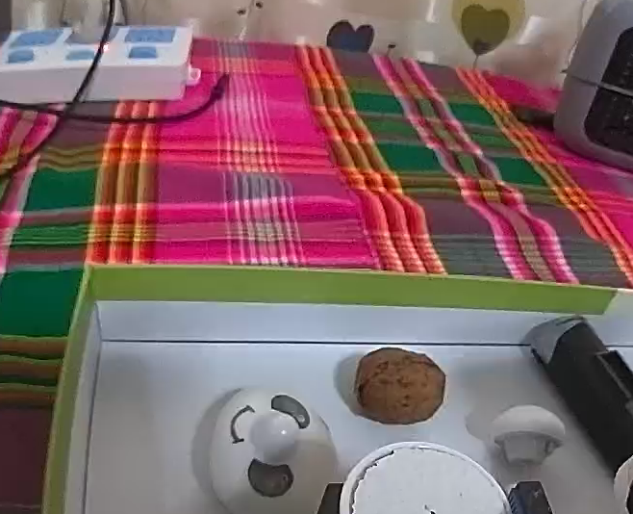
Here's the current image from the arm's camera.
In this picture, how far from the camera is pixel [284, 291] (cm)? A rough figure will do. About 20 centimeters.
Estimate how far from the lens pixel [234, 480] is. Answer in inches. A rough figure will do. Its depth is about 6 inches.
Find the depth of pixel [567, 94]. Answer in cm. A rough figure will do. About 39 centimeters from the camera.
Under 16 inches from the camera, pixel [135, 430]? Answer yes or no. Yes
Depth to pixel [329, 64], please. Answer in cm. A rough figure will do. That's 45 centimeters.
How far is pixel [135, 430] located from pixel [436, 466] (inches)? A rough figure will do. Looks like 4 inches.
